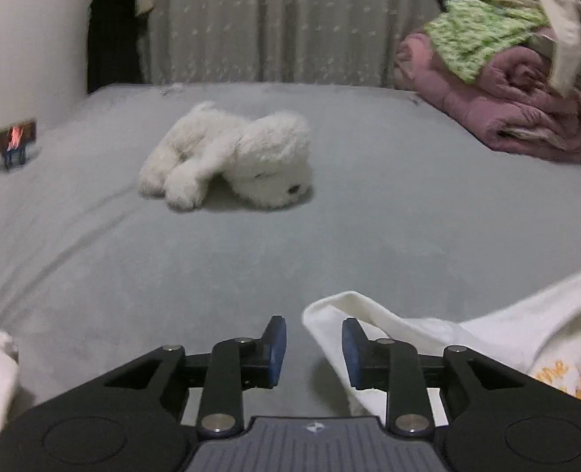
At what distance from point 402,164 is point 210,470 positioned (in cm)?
61.1

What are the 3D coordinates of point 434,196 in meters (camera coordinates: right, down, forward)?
(0.229, -0.065, 0.490)

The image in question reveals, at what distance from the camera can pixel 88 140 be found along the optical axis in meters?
0.738

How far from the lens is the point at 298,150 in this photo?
431mm

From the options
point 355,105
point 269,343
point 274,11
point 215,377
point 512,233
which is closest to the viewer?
point 215,377

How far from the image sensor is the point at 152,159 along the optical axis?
488 mm

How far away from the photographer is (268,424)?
60 millimetres

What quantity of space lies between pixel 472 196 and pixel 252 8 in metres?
2.044

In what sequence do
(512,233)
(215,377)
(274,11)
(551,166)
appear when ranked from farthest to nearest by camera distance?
(274,11), (551,166), (512,233), (215,377)

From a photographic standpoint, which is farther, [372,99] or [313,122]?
[372,99]

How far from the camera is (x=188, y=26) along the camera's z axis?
1869mm

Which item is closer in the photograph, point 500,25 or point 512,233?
point 512,233

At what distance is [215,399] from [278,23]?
2285 mm

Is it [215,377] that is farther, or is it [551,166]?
[551,166]

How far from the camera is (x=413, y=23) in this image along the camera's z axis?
183.5 centimetres

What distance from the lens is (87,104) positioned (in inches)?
44.44

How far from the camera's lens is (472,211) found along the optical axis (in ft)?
1.502

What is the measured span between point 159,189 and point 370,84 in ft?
6.808

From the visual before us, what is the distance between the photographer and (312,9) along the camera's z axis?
5.964 feet

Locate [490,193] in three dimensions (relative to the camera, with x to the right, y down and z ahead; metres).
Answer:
(0.357, -0.080, 0.512)

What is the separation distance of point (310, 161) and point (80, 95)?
2.045 metres

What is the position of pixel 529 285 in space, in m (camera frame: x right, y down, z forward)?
(0.281, 0.057, 0.312)

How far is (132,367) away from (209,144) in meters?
0.398
